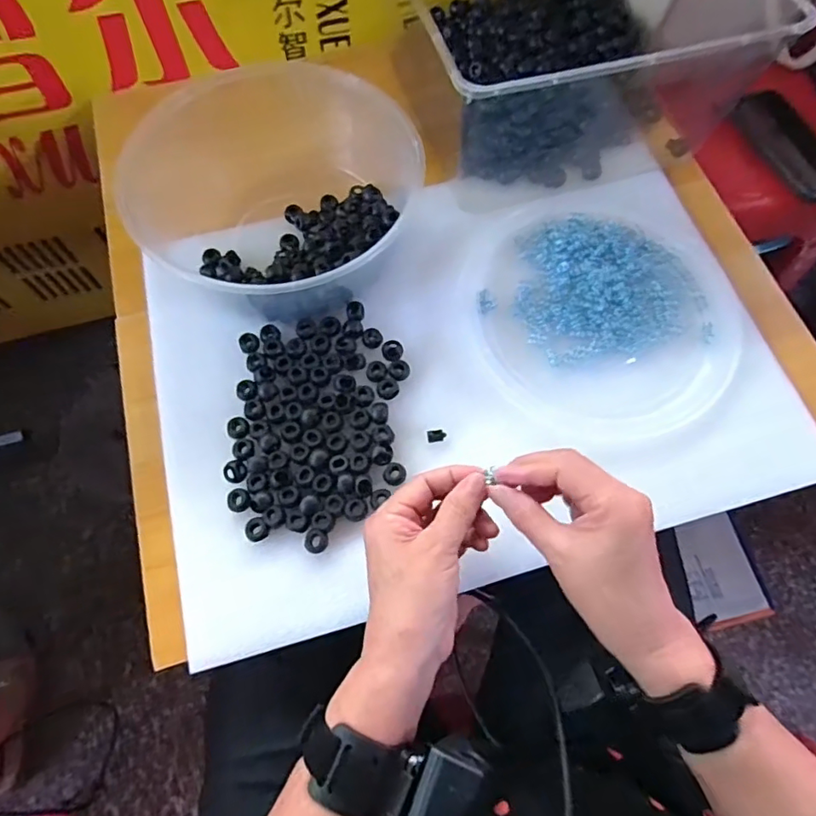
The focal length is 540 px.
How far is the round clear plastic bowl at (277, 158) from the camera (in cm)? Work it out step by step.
Edges: (114, 184), (423, 184)
Real size ~ 27.2 cm
Size in the image = 423 - 114 = 309 px
Depth = focal length * real size / size in the image = 540 * 27.2 / 309 = 47.5 cm
